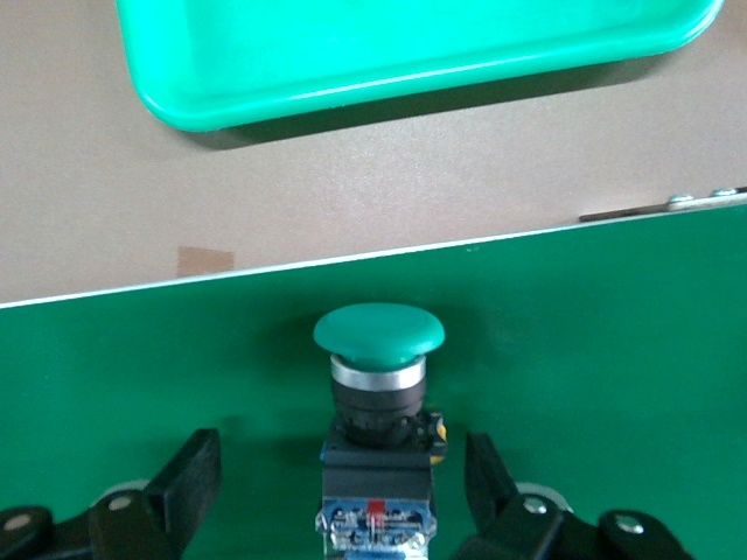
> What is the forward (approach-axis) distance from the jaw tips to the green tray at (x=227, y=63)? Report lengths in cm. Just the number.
7
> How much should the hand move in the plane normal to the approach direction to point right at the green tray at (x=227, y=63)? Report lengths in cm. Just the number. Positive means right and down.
(-6, -16)
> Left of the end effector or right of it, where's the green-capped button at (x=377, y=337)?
right
